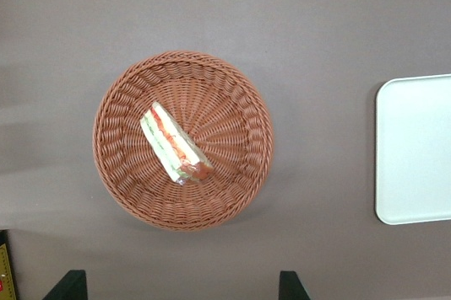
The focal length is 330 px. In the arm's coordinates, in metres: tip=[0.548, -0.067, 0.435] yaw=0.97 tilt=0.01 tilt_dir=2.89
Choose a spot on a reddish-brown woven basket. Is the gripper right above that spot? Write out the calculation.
Reddish-brown woven basket: pixel (214, 103)
Spot straight below the gripper: (201, 172)
Gap right in the picture ~ 0.021 m
Gap up in the picture ~ 0.105 m
Picture right, in the arm's axes = (cos(yaw), sin(yaw)) = (cos(0.97), sin(0.97)) = (0.565, 0.825)
Picture up, in the arm's axes = (-sin(yaw), cos(yaw)) = (-0.825, 0.565)
Move = gap right * picture right + gap up * picture up = 0.021 * (0.565, 0.825) + 0.105 * (-0.825, 0.565) = (-0.075, 0.077) m
New position = tip + move = (0.548, -0.067) + (-0.075, 0.077) = (0.473, 0.010) m
Distance to move = sqrt((-0.075)**2 + 0.077**2) = 0.107 m
Lined up (within 0.02 m)? 0.107 >= 0.02, so no
